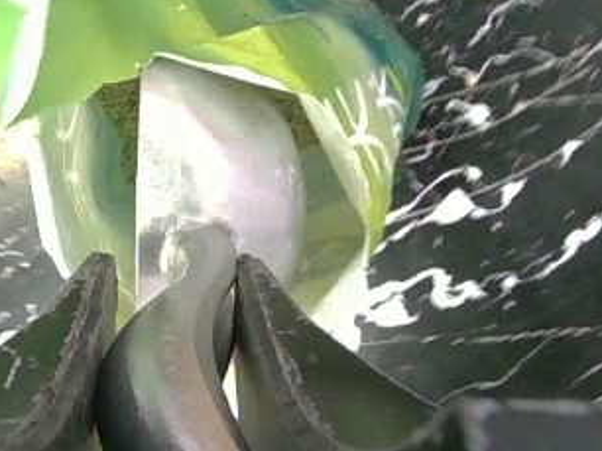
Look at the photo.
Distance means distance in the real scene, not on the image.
The distance separating the spot at 138,426 and the spot at 313,416 is roughly 27mm.
Depth comparison of the spot at 400,426 and the spot at 431,170: the farther is the spot at 431,170.
The distance between the lens and the spot at 30,197 is 424mm.
Of the spot at 172,268 and the spot at 225,361, the shallower in depth is the spot at 225,361.
The spot at 313,416 is at a depth of 77mm.
From where the picture was taken, the spot at 138,426 is about 93mm away.
The Euclidean distance from the spot at 431,170 to the spot at 172,268 measures 276mm.
